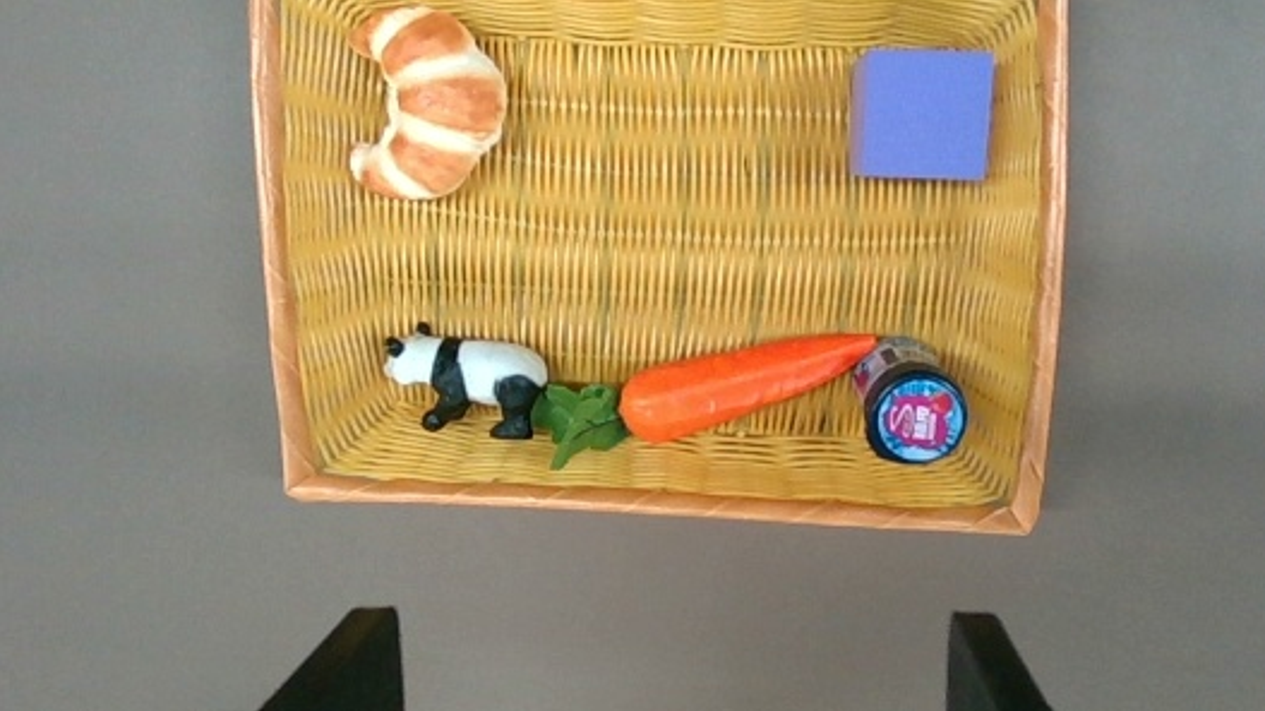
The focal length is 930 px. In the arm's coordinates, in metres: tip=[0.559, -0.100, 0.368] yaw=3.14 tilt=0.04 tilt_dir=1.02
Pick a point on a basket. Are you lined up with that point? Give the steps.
Basket: pixel (668, 207)
Where the gripper would land: (726, 353)
Offset right in the picture ≈ -0.031 m
Offset up in the picture ≈ 0.080 m
Picture right, in the arm's axes = (cos(yaw), sin(yaw)) = (cos(3.14), sin(3.14)) = (-1.000, 0.002)
Picture up, in the arm's axes = (-sin(yaw), cos(yaw)) = (-0.002, -1.000)
Move = offset right · picture right + offset up · picture up = -0.031 · (-1.000, 0.002) + 0.080 · (-0.002, -1.000) = (0.031, -0.080) m
Goal = tip + move = (0.559, -0.100) + (0.031, -0.080) = (0.590, -0.180) m
Distance to move = √(0.031² + (-0.080)²) = 0.086 m
Lined up (within 0.02 m)? 0.086 ≥ 0.02, so no
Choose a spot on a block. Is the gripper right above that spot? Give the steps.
Block: pixel (920, 99)
Where the gripper would land: (726, 353)
Offset right in the picture ≈ 0.097 m
Offset up in the picture ≈ 0.129 m
Picture right, in the arm's axes = (cos(yaw), sin(yaw)) = (cos(3.14), sin(3.14)) = (-1.000, 0.002)
Picture up, in the arm's axes = (-sin(yaw), cos(yaw)) = (-0.002, -1.000)
Move = offset right · picture right + offset up · picture up = 0.097 · (-1.000, 0.002) + 0.129 · (-0.002, -1.000) = (-0.097, -0.129) m
Goal = tip + move = (0.559, -0.100) + (-0.097, -0.129) = (0.462, -0.229) m
Distance to move = √((-0.097)² + (-0.129)²) = 0.161 m
Lined up (within 0.02 m)? 0.161 ≥ 0.02, so no
